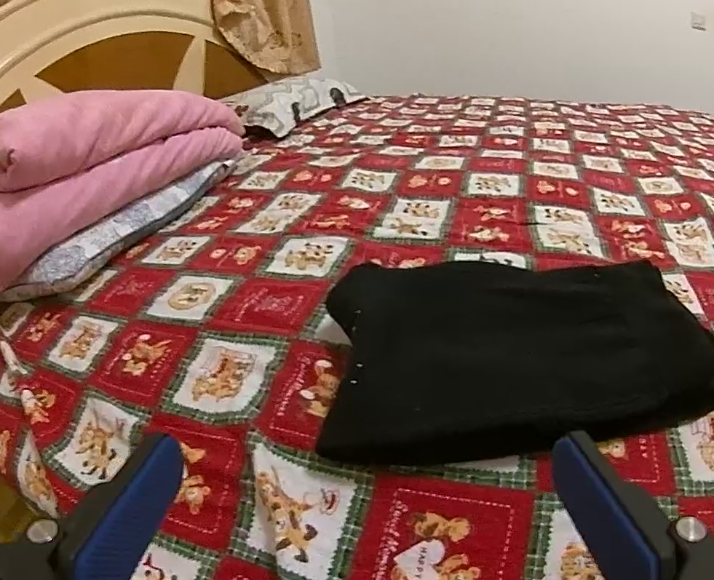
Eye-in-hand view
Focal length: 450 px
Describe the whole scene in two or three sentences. A bed with a curved wooden headboard is covered by a red and white checked sheet printed with teddy bears. Some folded cloth lies on it near the gripper, with a stack of bedding to the left and a patterned pillow by the headboard. Behind the bed is a plain pale wall.
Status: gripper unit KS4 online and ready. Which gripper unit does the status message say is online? Unit KS4
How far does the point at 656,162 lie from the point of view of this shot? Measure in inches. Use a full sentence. The point at 656,162 is at a depth of 27.8 inches.
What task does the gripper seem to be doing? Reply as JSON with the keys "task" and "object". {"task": "folding or handling laundry on a bed", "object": "folded black garment"}
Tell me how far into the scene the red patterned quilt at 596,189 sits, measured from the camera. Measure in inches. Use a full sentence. The distance from the camera to the red patterned quilt at 596,189 is 23.8 inches.
